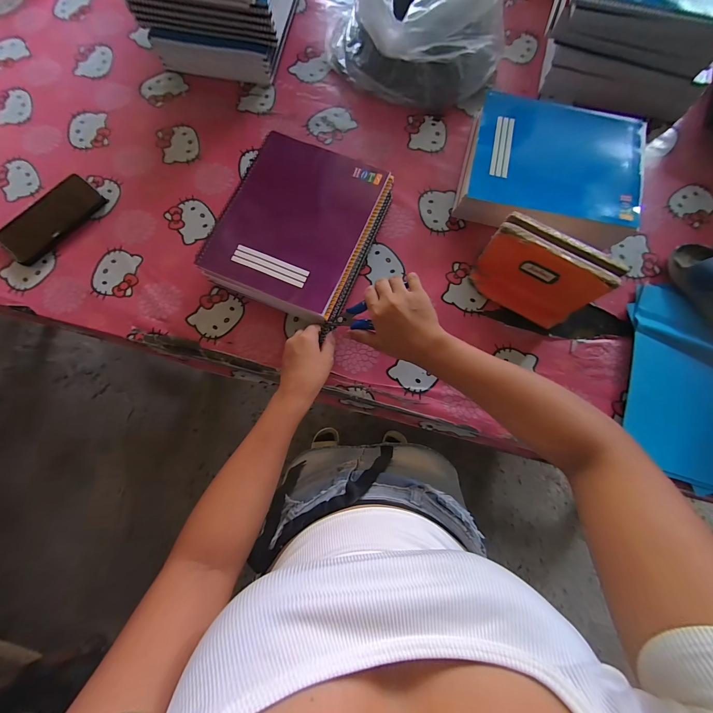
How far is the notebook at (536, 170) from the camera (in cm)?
50.9
